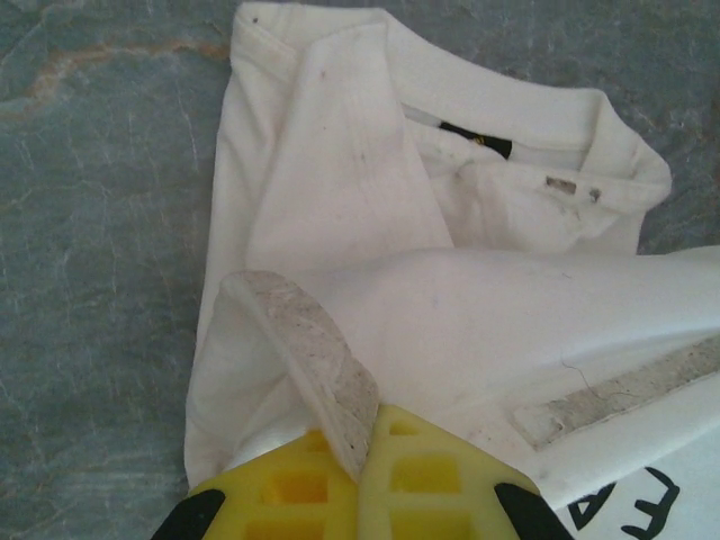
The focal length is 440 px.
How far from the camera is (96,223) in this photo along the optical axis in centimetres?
16.7

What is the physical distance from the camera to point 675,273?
13.8 centimetres

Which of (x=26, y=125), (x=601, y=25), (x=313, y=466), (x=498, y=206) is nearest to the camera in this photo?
(x=313, y=466)

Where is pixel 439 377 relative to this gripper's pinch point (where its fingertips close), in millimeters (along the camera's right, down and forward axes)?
(20, -9, 15)

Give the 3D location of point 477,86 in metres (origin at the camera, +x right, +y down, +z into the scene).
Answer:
(0.057, -0.086, 0.205)

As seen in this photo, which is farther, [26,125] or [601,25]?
[601,25]

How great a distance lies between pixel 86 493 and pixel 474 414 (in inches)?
6.59

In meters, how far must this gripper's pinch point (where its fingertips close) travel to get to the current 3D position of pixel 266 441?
0.032

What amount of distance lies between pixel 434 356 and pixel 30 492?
0.575ft

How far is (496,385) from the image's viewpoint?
4.41 inches

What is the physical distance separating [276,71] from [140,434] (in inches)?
6.17

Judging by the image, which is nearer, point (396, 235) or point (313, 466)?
point (313, 466)

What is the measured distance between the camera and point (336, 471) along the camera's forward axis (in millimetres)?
68

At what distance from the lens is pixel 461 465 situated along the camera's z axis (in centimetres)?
6.9

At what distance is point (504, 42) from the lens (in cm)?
20.9

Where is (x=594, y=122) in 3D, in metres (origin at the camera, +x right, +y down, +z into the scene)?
(0.123, -0.076, 0.225)

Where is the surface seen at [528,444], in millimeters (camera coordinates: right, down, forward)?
(42, 42, 107)

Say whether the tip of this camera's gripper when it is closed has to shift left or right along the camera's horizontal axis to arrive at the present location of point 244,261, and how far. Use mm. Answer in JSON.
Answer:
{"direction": "left", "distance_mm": 45}

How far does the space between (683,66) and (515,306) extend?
8.82 inches

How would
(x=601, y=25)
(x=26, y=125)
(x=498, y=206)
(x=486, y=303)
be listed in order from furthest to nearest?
1. (x=601, y=25)
2. (x=498, y=206)
3. (x=26, y=125)
4. (x=486, y=303)

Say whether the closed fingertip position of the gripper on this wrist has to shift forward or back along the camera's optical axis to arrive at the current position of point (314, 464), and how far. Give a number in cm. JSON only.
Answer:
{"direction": "back", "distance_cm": 2.2}

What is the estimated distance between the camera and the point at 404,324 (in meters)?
0.112

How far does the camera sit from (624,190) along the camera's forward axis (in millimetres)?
225

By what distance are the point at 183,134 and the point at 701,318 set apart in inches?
7.43

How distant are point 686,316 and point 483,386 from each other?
0.072 meters

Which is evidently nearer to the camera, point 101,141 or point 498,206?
point 101,141

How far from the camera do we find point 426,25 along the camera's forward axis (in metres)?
0.196
